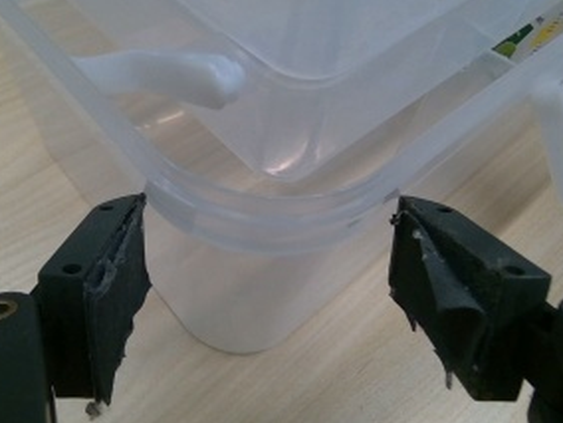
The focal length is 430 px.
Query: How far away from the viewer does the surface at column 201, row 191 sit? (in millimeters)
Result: Around 83 mm.
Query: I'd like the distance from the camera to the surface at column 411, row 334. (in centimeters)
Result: Around 18.5 cm.
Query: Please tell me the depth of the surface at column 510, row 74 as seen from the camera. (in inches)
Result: Around 5.4 in.
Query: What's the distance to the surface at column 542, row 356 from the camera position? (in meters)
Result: Around 0.070 m.
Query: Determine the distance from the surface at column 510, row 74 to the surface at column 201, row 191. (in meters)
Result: Around 0.106 m.
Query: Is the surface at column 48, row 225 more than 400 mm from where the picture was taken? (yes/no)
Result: No.
